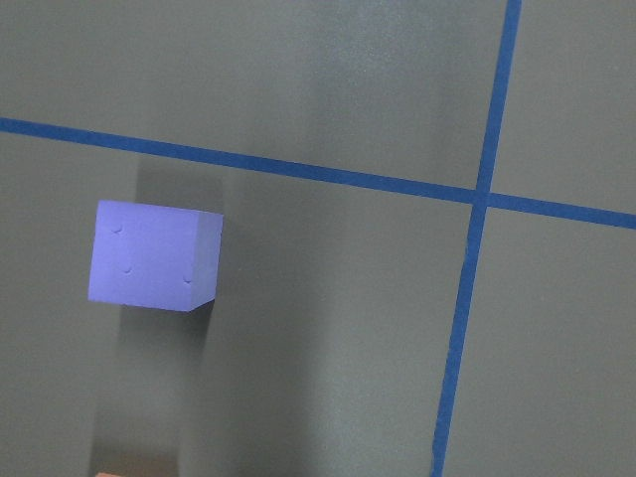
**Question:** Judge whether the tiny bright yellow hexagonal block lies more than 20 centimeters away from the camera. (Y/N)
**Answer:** I can't tell, because I don't see any tiny bright yellow hexagonal block.

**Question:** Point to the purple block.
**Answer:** [155, 256]

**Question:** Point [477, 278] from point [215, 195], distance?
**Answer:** 19.8 centimeters.

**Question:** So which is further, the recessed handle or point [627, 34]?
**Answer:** I can't find the recessed handle in this picture.

